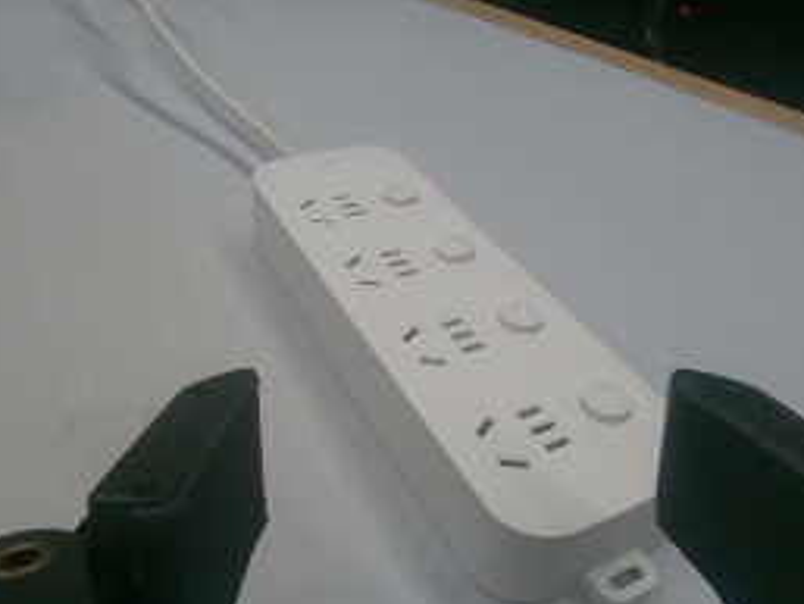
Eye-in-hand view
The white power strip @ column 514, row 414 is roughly 3 inches across.
